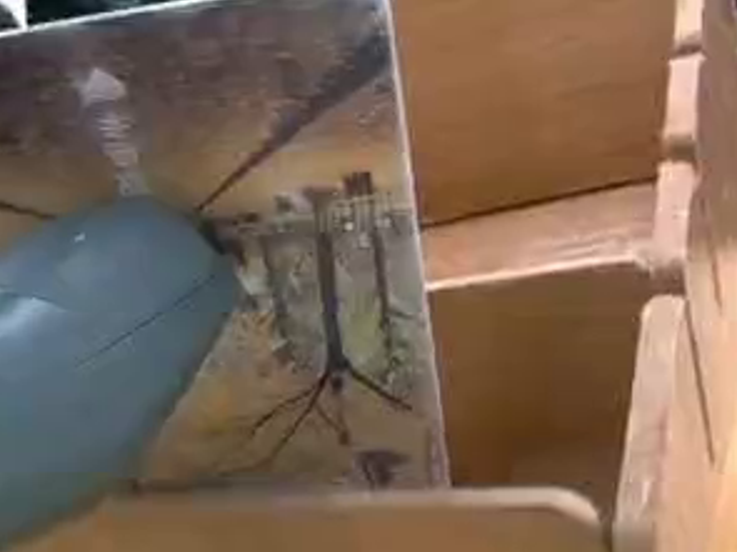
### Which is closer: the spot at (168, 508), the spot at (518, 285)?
the spot at (168, 508)

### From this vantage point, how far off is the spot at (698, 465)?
4.5 inches

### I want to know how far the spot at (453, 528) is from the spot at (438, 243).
4.8 inches

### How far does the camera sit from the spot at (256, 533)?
4.3 inches

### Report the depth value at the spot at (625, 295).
5.1 inches

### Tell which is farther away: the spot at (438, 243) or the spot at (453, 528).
the spot at (438, 243)

